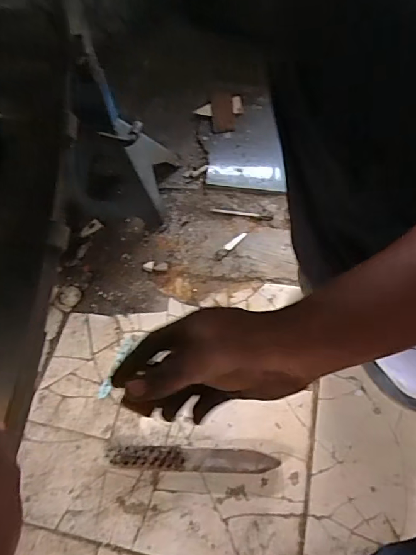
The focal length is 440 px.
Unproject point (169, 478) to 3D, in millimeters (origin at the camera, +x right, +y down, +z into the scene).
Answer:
(-49, 259, 563)

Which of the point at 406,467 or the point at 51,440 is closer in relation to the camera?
the point at 406,467

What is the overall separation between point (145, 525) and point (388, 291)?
43.2 cm

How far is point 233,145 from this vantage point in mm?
857

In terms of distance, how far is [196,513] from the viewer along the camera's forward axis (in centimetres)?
54.1

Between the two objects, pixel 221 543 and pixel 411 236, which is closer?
pixel 411 236

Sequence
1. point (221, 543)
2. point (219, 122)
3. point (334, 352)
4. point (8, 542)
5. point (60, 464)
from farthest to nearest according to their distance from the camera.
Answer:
point (219, 122) → point (60, 464) → point (221, 543) → point (334, 352) → point (8, 542)

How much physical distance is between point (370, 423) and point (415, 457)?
63 millimetres

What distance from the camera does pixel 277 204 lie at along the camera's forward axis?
2.550ft

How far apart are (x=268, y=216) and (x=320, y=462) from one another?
40.6cm

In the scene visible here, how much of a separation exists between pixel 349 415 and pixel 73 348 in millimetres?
409

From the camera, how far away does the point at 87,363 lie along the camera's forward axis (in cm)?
65.1

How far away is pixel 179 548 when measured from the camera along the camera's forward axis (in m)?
0.522

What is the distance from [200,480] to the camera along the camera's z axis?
1.833ft

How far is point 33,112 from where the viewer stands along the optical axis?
0.466 m

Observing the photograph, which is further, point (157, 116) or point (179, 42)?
point (179, 42)

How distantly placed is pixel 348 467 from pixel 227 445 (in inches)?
6.07

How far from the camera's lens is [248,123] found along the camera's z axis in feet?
2.877

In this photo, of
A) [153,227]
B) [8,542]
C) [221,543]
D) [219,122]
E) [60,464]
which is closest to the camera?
[8,542]

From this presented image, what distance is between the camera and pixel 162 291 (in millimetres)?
716

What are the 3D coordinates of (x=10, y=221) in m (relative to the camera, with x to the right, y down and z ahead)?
(-0.189, -0.054, 0.420)

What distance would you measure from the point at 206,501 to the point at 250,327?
0.339 m

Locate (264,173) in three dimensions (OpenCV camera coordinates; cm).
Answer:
(10.3, -19.1, 80.5)
